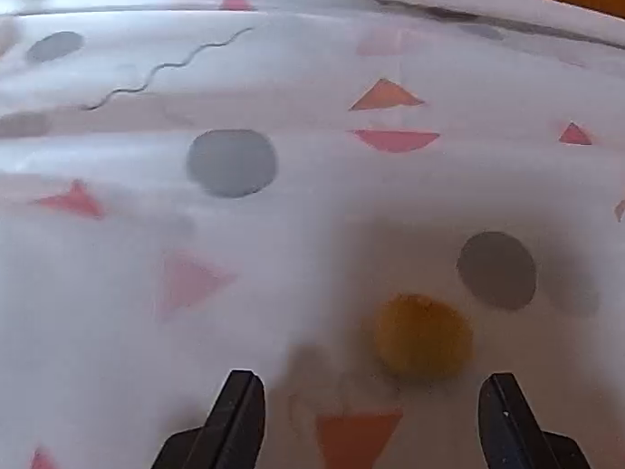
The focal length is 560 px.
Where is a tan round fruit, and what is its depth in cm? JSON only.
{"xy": [422, 336], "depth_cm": 15.4}
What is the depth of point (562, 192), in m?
0.210
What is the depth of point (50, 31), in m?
0.239
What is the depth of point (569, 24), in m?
0.306
